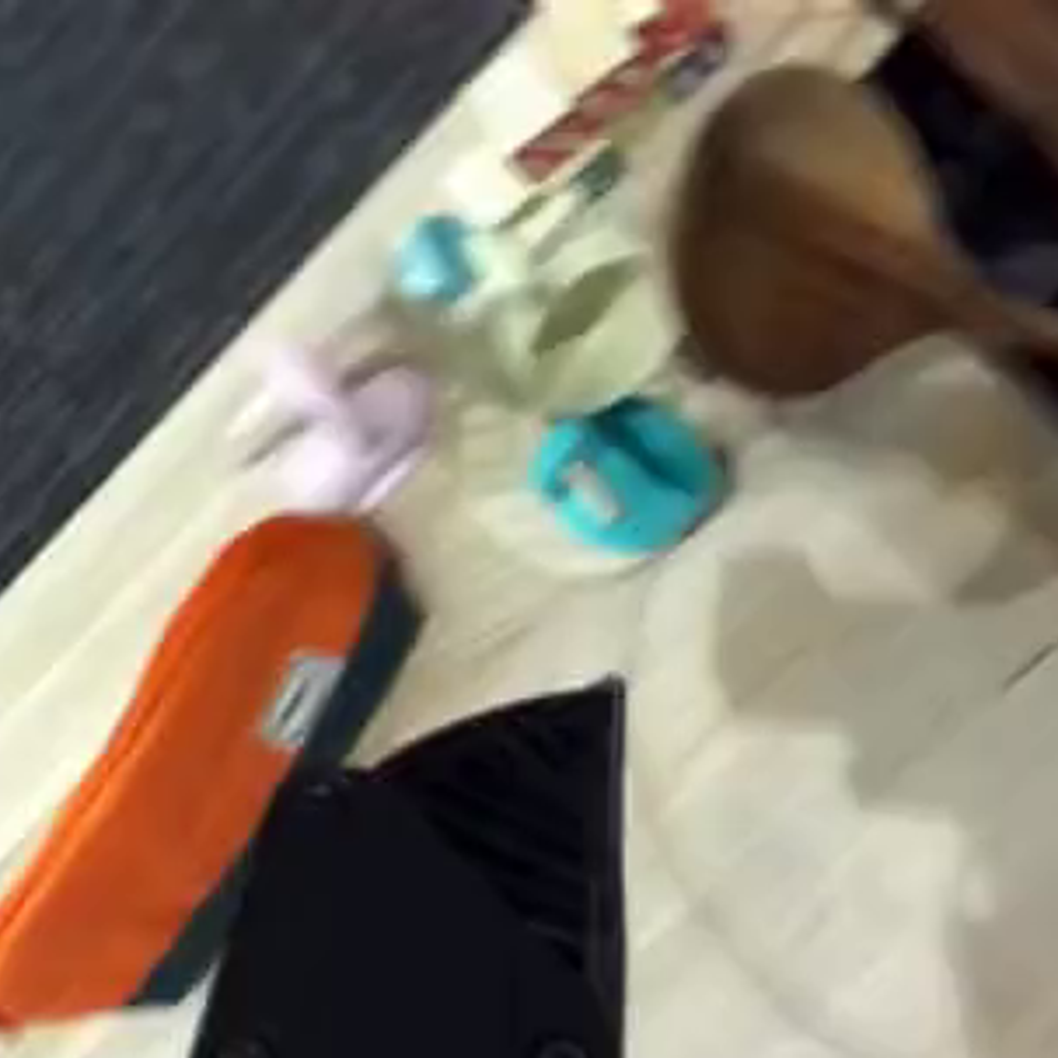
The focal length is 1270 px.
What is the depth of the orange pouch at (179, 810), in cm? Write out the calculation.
Physical size ≈ 23.2 cm
Endpoints: (45, 1022), (362, 524)
Size in the image = √((362 - 45)² + (1022 - 524)²) = 590 px
Depth = focal length × physical size / size in the image = 1270 × 23.2 / 590 = 49.9 cm
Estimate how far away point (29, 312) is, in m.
1.662
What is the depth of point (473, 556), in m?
0.516
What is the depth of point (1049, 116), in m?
0.297
